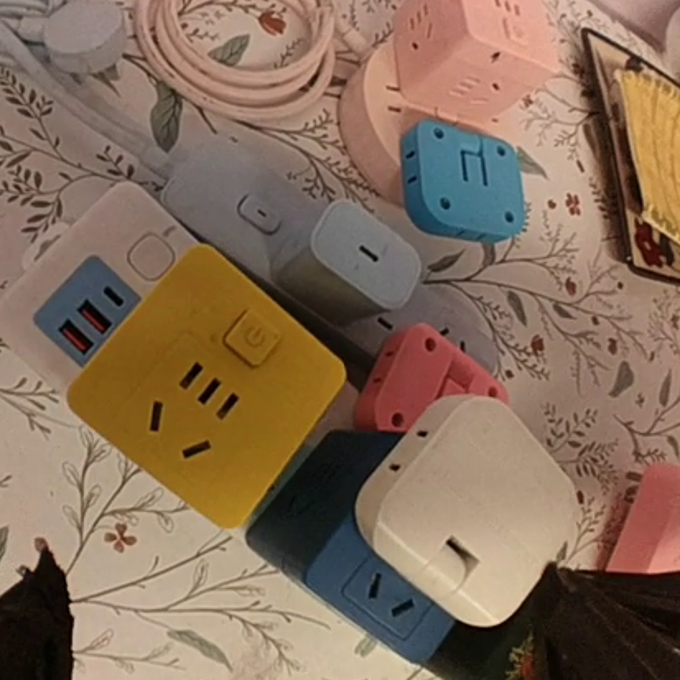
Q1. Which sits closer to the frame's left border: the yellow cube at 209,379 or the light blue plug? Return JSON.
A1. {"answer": "the yellow cube"}

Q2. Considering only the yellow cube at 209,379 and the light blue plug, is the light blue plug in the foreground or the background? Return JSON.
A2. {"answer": "the background"}

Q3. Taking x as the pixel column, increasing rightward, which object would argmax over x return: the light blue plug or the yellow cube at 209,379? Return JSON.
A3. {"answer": "the light blue plug"}

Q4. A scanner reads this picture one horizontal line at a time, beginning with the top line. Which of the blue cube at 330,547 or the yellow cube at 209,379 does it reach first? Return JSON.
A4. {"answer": "the yellow cube"}

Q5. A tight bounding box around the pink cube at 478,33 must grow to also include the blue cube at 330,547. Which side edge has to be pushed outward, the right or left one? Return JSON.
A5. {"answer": "left"}

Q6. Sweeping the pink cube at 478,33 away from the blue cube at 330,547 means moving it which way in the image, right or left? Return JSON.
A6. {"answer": "right"}

